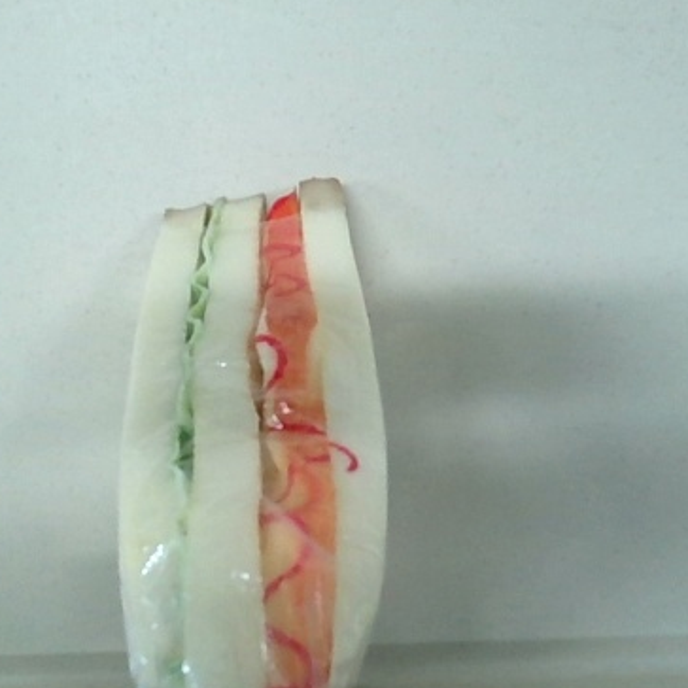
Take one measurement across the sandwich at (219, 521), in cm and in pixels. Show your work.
Actual size ≈ 4.7 cm
Edge pixels: (120, 521), (386, 521)
Apparent size = 386 - 120 = 266 px
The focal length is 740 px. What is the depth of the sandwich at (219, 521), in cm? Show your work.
Distance = focal length · actual size / apparent size = 740 · 4.7 / 266 = 13.1 cm
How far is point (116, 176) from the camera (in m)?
0.197
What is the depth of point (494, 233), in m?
0.202
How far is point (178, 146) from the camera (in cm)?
19.5
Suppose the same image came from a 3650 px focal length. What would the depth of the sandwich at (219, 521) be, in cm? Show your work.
Distance = focal length · actual size / apparent size = 3650 · 4.7 / 266 = 64.5 cm
